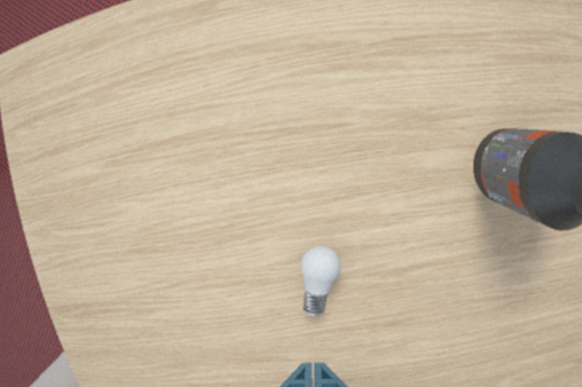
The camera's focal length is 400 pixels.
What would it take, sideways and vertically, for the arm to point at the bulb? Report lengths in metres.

right by 0.005 metres, then up by 0.005 metres

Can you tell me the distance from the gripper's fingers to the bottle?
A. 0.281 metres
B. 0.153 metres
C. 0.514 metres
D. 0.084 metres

B. 0.153 metres

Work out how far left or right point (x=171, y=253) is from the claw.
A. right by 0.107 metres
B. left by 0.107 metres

B. left by 0.107 metres

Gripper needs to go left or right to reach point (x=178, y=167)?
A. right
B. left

B. left

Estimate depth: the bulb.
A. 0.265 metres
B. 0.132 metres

A. 0.265 metres

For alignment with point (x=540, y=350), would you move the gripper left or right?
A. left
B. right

B. right

